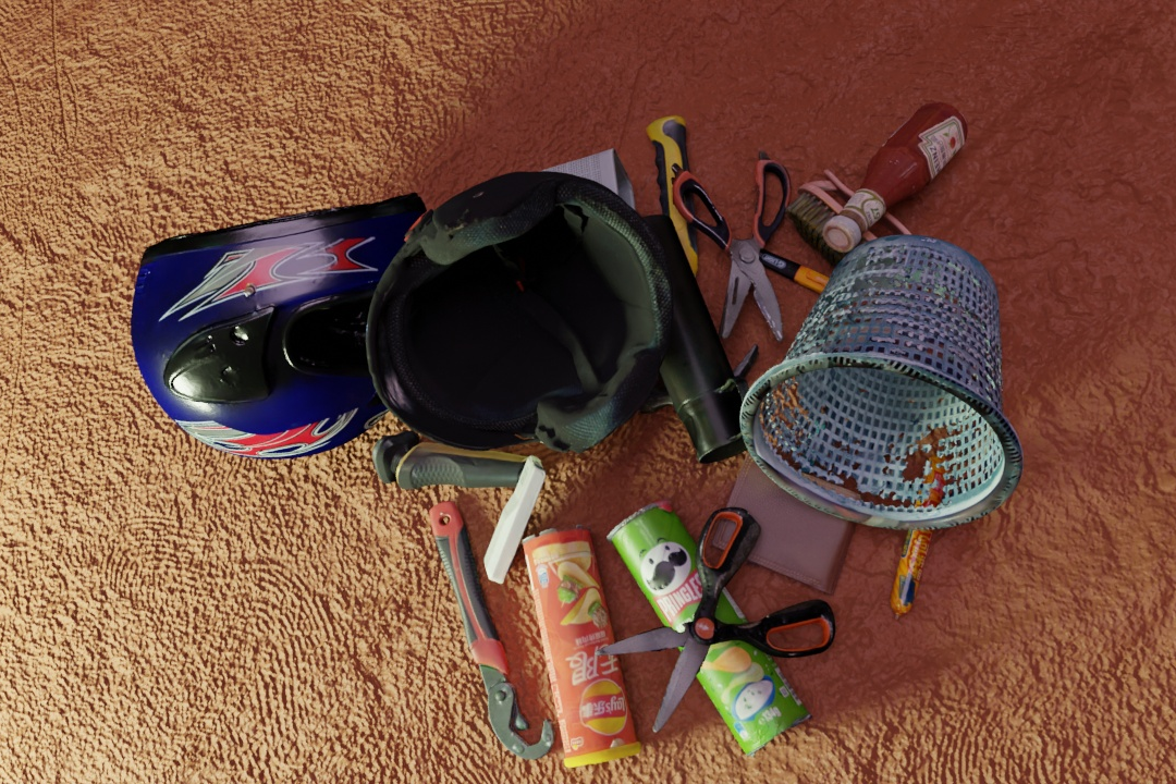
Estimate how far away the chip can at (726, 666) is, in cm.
92.4
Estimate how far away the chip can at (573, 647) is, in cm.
94.7
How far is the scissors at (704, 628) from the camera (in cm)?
87.9
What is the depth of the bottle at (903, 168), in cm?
96.0
